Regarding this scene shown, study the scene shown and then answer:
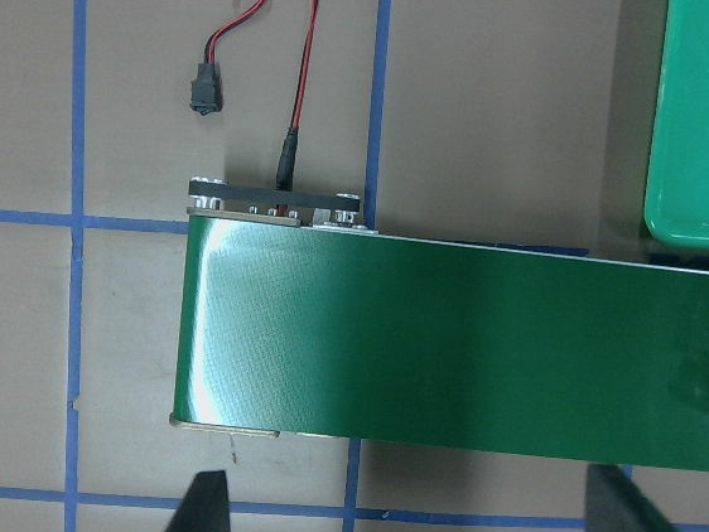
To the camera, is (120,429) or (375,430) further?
(120,429)

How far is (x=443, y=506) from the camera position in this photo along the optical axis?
1.737 feet

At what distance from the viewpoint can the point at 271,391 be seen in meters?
0.434

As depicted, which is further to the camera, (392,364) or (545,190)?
(545,190)

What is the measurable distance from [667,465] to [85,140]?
0.539m

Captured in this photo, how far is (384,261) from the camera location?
16.82 inches

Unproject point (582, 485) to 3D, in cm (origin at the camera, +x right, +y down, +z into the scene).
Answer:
(20.7, 20.0, 52.7)

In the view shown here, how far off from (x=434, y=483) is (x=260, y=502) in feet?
0.521

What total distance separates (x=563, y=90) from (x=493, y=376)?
0.250 meters

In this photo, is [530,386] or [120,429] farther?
[120,429]

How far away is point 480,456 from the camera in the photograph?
52.4 cm

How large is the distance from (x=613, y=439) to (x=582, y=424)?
0.091 ft

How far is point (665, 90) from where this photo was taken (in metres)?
0.463

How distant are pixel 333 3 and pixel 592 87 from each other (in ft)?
0.752

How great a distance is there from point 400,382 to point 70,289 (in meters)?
0.298

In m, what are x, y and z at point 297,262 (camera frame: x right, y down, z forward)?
(-0.042, -0.002, 0.427)

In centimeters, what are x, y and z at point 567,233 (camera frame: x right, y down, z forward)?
(18.3, -2.8, 50.1)

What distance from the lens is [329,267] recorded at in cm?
42.8

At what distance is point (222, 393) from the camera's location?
17.07 inches

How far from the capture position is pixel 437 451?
0.524 m

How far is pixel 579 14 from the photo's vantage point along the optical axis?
490 millimetres
